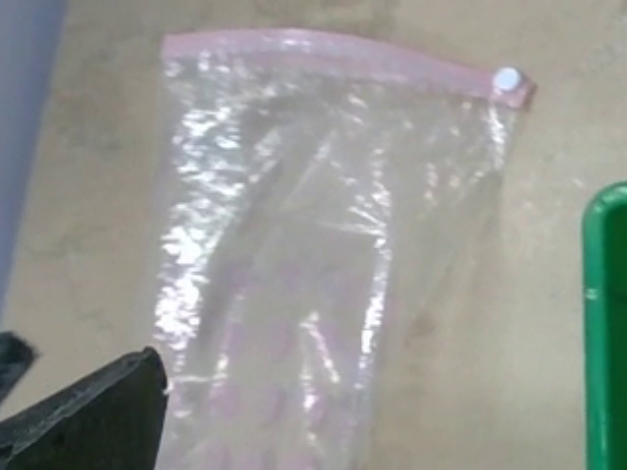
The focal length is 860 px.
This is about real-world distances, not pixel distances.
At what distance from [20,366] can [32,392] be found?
1.481ft

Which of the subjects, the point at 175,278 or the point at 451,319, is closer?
the point at 451,319

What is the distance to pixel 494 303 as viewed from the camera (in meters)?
0.465

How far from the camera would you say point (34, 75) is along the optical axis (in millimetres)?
844

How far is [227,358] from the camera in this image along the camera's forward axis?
1.921 feet

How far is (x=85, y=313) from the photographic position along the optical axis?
69.6 centimetres

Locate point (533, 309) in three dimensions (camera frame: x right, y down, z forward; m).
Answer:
(0.119, 0.040, 0.449)

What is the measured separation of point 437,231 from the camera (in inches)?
19.72

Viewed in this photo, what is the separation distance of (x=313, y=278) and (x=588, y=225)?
22.1cm

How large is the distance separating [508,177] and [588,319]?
0.136 m

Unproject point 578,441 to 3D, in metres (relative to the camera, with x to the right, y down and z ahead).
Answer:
(0.134, 0.104, 0.415)

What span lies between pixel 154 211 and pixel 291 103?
145 mm

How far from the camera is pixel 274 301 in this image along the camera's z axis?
22.43 inches

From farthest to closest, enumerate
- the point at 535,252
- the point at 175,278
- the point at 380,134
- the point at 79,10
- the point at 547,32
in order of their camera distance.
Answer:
the point at 79,10 → the point at 175,278 → the point at 380,134 → the point at 547,32 → the point at 535,252

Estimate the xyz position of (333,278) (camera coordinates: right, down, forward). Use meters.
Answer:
(0.014, 0.027, 0.543)

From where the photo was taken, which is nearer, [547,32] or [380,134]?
[547,32]

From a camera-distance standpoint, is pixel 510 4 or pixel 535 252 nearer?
pixel 535 252

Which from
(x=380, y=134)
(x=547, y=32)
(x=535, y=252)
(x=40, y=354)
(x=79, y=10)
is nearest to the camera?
(x=535, y=252)

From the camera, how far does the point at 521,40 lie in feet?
1.632

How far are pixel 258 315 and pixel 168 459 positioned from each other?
0.388 feet

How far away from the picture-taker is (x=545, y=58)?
0.483 meters

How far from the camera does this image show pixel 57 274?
73.5 centimetres

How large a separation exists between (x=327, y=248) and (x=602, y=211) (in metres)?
0.220
